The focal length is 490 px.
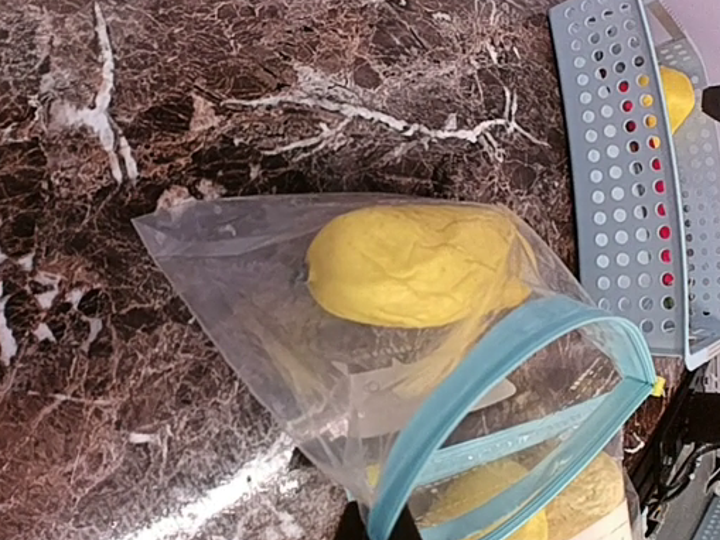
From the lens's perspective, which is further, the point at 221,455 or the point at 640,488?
the point at 640,488

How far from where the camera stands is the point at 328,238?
0.529 ft

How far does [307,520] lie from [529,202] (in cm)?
22.3

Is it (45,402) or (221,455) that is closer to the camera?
(45,402)

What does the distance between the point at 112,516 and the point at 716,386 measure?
829 millimetres

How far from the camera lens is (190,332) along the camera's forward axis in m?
0.16

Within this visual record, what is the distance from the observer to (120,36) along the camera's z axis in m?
0.15

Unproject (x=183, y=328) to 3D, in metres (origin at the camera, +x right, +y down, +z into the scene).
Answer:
(-0.062, 0.021, 0.161)

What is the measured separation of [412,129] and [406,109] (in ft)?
0.03

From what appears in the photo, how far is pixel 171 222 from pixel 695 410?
1.886 ft

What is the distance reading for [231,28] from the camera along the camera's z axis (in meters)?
0.18

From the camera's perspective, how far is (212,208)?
17.0 centimetres

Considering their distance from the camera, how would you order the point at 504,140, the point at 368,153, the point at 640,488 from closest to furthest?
the point at 368,153 < the point at 504,140 < the point at 640,488

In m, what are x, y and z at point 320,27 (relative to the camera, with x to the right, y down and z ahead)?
(-0.018, -0.111, 0.202)

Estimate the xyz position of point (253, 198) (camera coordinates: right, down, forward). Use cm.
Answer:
(-4.0, -2.7, 18.0)

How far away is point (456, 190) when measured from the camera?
24.9 cm

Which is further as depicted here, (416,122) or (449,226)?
(416,122)

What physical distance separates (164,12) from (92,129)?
0.183 ft

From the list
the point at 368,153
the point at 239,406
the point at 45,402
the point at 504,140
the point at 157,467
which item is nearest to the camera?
the point at 45,402

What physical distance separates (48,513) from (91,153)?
12.3 centimetres

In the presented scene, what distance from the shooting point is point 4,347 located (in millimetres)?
124

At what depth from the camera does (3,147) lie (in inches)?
4.91

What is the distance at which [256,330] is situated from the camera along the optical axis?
0.571 feet
